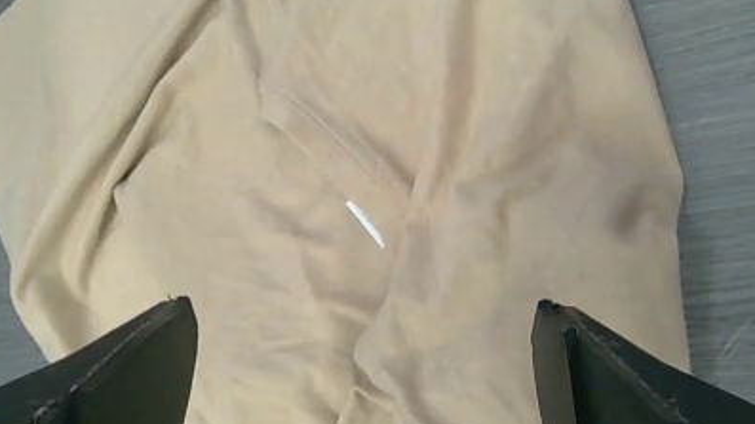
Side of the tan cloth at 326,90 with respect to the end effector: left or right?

left

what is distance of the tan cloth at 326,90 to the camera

37 centimeters

